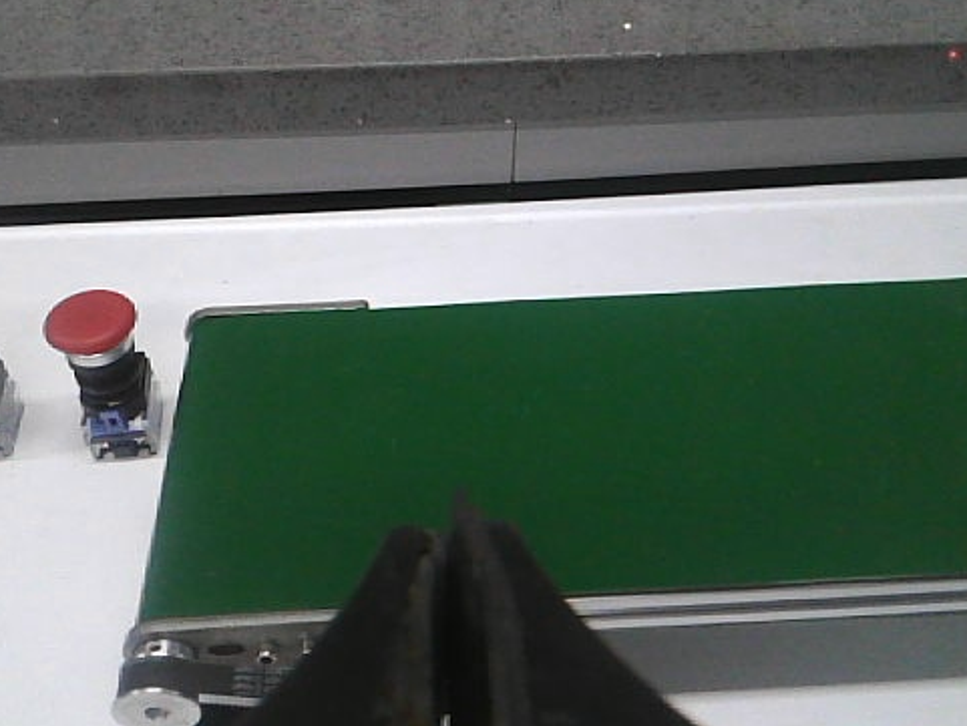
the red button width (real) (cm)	3.8
